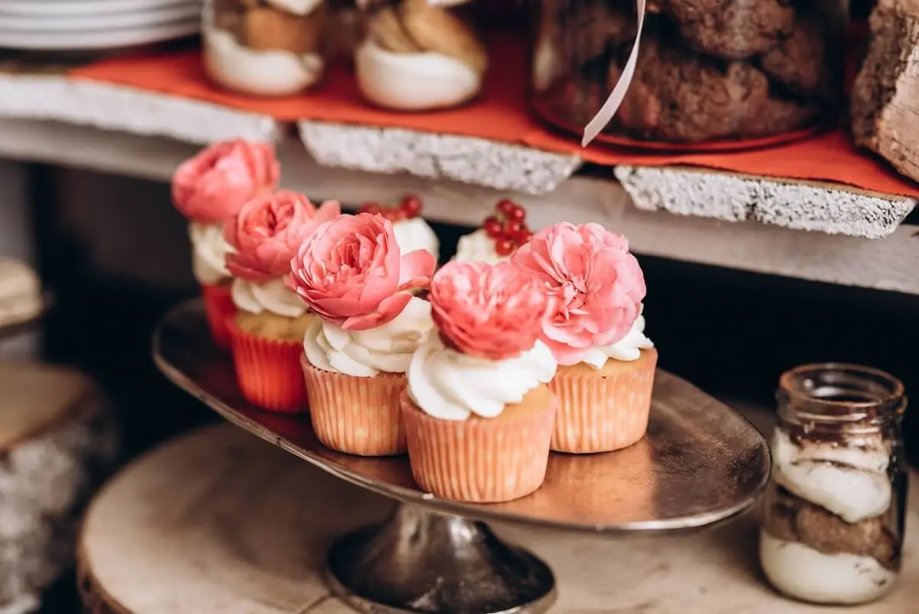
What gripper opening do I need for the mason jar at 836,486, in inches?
2.4
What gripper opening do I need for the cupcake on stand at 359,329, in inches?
2.1
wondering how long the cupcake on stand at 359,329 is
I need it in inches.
4.1
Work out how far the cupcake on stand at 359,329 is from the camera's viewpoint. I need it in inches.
29.9
